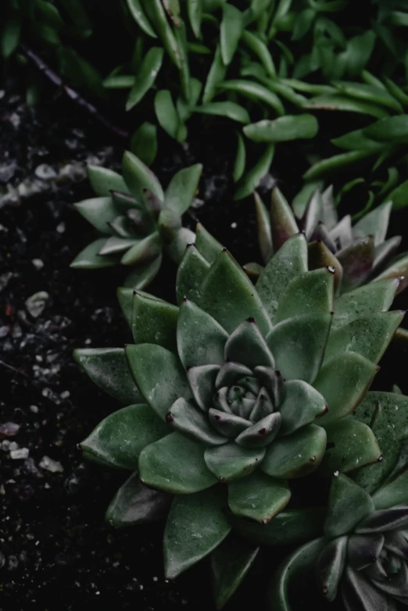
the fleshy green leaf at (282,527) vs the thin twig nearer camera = fleshy green leaf
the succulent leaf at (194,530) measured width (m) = 0.02
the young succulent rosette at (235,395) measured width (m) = 0.13
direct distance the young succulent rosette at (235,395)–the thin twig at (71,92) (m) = 0.23
